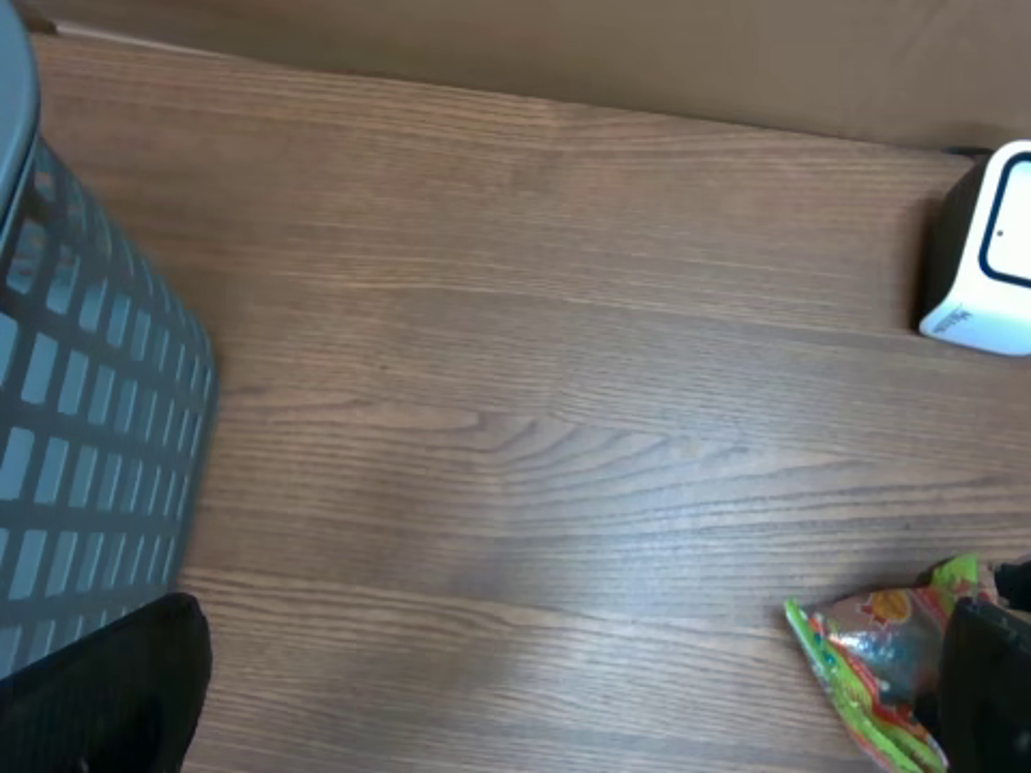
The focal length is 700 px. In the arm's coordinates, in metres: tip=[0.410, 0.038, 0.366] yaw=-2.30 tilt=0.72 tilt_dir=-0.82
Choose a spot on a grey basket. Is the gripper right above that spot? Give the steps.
Grey basket: at (44, 361)
Where the gripper would land: (520, 588)
Gap right in the image ≈ -0.195 m
Gap up in the image ≈ 0.087 m
Image right, in the arm's axes = (cos(yaw), sin(yaw)) = (cos(-2.30), sin(-2.30)) = (-0.666, -0.746)
Image up, in the arm's axes = (-sin(yaw), cos(yaw)) = (0.746, -0.666)
Move = gap right × image right + gap up × image up = -0.195 × (-0.666, -0.746) + 0.087 × (0.746, -0.666) = (0.195, 0.088) m
New position = tip + move = (0.410, 0.038) + (0.195, 0.088) = (0.605, 0.126) m
Distance to move = √(0.195² + 0.088²) = 0.214 m
Lined up (within 0.02 m)? 0.214 ≥ 0.02, so no
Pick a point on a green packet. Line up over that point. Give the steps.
Green packet: at (870, 636)
Where the gripper would land: (520, 588)
Gap right in the image ≈ 0.214 m
Gap up in the image ≈ -0.027 m
Image right, in the arm's axes = (cos(yaw), sin(yaw)) = (cos(-2.30), sin(-2.30)) = (-0.666, -0.746)
Image up, in the arm's axes = (-sin(yaw), cos(yaw)) = (0.746, -0.666)
Move = gap right × image right + gap up × image up = 0.214 × (-0.666, -0.746) + (-0.027) × (0.746, -0.666) = (-0.163, -0.142) m
New position = tip + move = (0.410, 0.038) + (-0.163, -0.142) = (0.247, -0.104) m
Distance to move = √((-0.163)² + (-0.142)²) = 0.216 m
Lined up before the move (within 0.02 m)? 0.216 ≥ 0.02, so no
